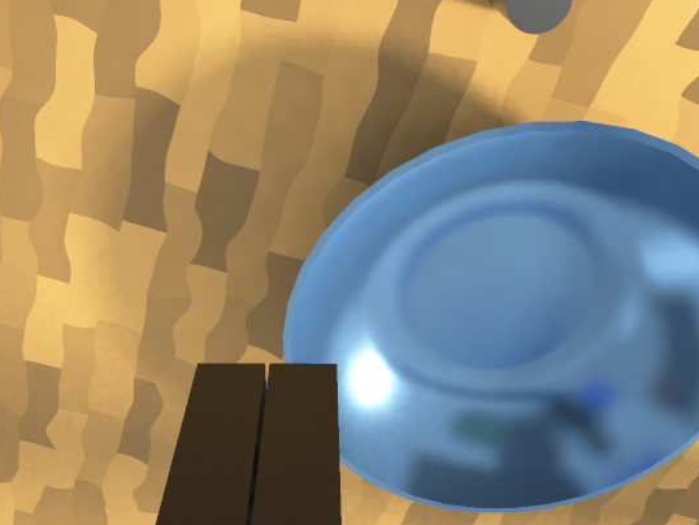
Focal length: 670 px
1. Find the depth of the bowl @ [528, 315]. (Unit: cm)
28.3 centimetres
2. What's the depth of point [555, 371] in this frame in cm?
29.8 centimetres
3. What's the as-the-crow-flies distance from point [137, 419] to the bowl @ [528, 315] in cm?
18.8 centimetres
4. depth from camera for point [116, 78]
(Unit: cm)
23.5 centimetres
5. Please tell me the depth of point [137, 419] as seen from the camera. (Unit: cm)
31.7 centimetres
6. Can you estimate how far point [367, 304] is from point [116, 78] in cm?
12.8 centimetres
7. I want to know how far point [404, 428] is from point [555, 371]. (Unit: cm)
7.1 centimetres
